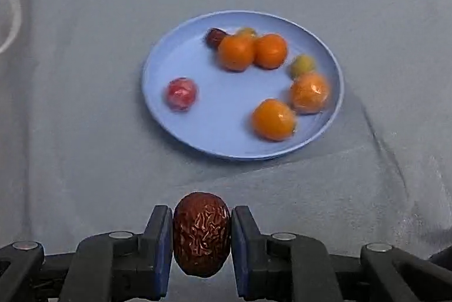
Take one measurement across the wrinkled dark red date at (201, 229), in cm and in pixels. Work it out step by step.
Real size ≈ 2.9 cm
Endpoints: (201, 192), (201, 277)
Size in the image = 277 - 192 = 85 px
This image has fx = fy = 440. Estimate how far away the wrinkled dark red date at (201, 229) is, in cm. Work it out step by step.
Distance = focal length × real size / size in the image = 440 × 2.9 / 85 = 15.0 cm
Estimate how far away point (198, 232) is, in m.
0.138
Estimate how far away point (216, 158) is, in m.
0.401
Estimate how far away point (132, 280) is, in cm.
9.7
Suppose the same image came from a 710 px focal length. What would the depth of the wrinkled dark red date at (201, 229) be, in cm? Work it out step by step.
Distance = focal length × real size / size in the image = 710 × 2.9 / 85 = 24.2 cm
